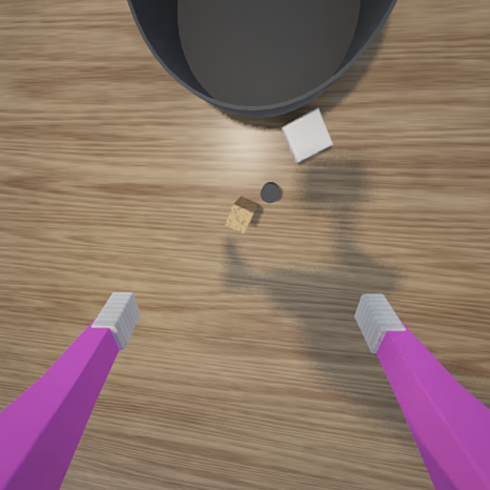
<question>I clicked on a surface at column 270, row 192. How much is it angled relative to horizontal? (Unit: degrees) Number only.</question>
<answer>1</answer>
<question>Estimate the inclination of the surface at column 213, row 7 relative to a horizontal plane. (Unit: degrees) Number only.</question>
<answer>0</answer>
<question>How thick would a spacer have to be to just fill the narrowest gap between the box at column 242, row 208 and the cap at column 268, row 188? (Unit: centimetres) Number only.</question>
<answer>1.0</answer>
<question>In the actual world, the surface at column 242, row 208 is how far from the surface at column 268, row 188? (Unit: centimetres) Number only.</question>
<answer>3.5</answer>
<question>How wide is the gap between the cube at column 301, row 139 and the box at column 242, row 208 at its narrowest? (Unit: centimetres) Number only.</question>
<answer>5.4</answer>
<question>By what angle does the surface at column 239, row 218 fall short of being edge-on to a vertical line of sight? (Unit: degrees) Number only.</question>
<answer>90</answer>
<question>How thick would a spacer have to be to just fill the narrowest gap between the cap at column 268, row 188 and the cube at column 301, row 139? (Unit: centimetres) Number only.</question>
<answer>2.7</answer>
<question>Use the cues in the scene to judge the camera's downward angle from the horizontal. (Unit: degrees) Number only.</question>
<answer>70</answer>
